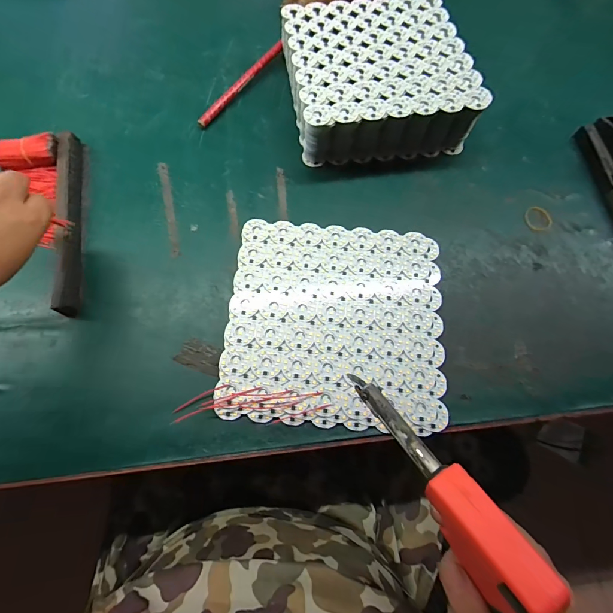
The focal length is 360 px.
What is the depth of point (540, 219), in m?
0.429
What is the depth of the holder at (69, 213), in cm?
40.1
